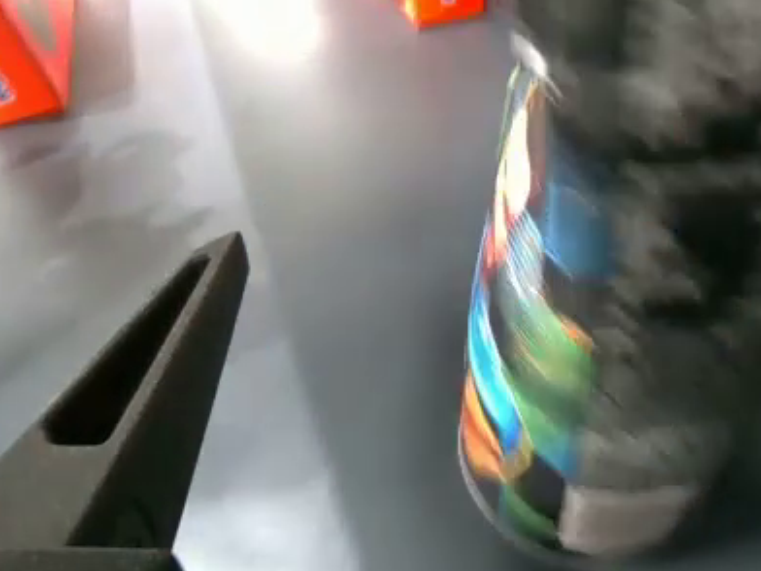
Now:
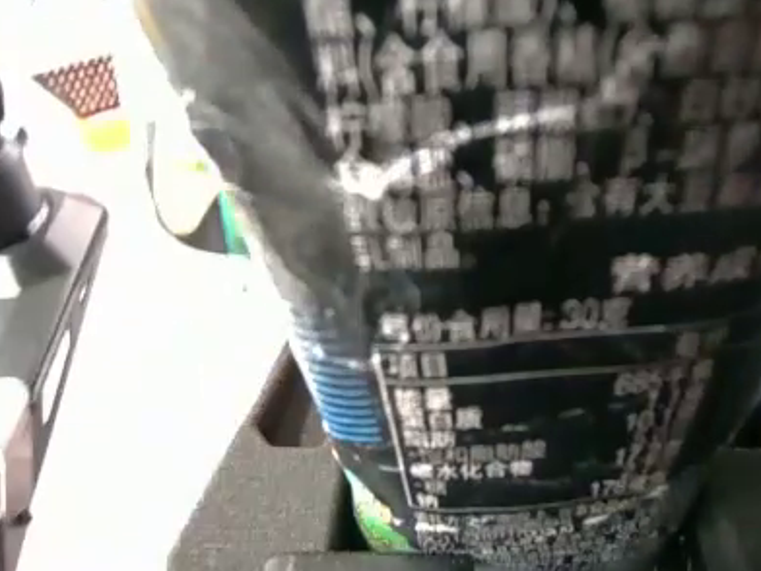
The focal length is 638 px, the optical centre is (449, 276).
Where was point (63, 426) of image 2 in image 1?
out of view
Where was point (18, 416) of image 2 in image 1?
out of view
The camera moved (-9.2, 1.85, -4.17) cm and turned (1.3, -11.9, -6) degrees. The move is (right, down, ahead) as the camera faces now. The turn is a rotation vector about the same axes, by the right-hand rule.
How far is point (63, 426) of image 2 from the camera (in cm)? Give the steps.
Same point in image 1: out of view, so can't triangulate
Depth by eye ≈ 40.7 cm
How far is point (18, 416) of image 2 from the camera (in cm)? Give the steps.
Same point in image 1: out of view, so can't triangulate
Depth by eye ≈ 37.8 cm
